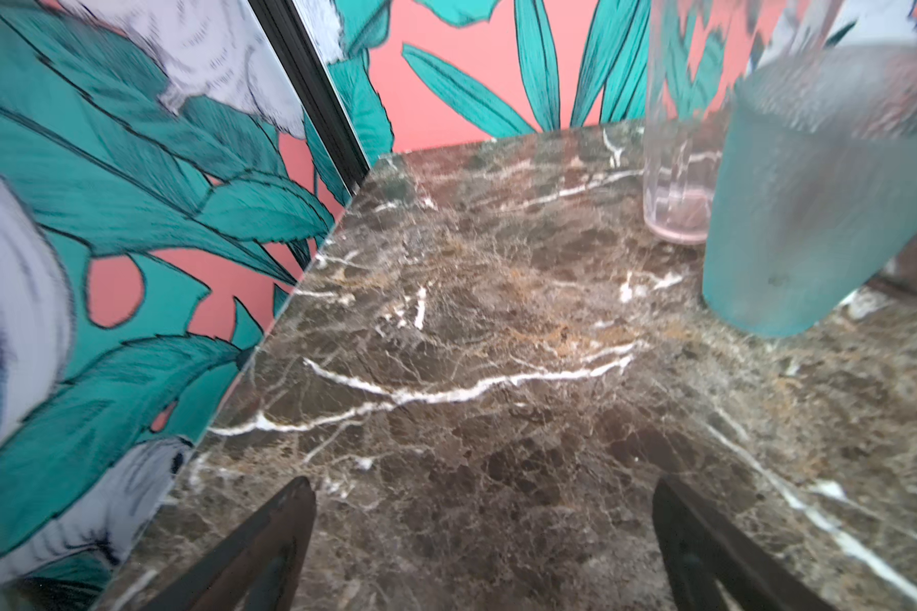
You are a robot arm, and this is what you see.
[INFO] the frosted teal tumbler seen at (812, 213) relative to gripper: Right 128mm / up 55mm / forward 70mm
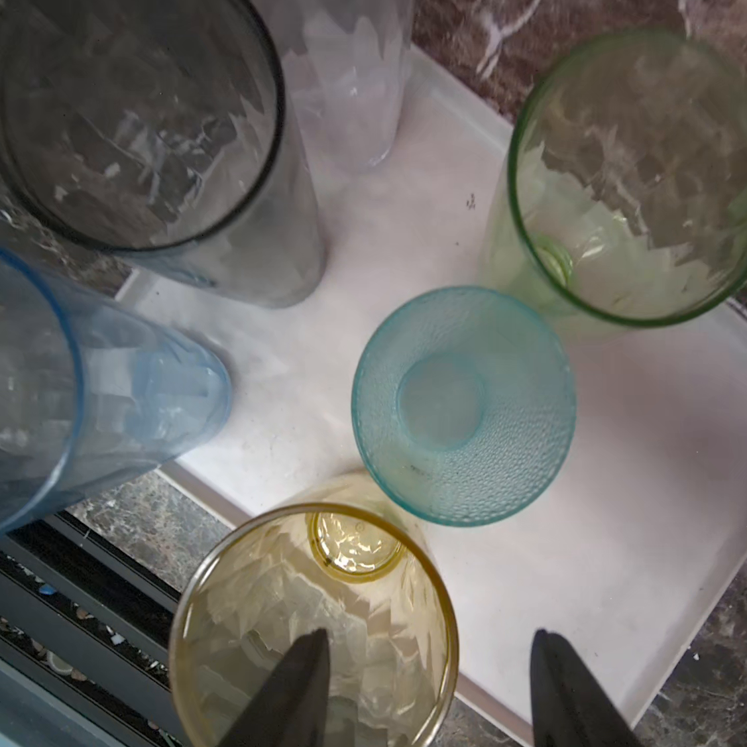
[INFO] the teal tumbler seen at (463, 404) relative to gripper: Right 12mm / up 17mm / forward 76mm
